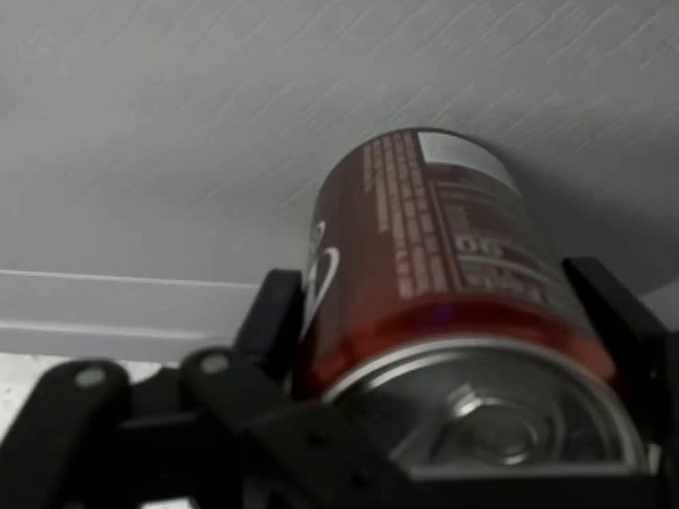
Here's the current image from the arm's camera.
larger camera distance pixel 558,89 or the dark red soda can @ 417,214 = Pixel 558,89.
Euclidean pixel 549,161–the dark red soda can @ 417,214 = 7.3 centimetres.
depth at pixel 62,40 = 19.8 centimetres.
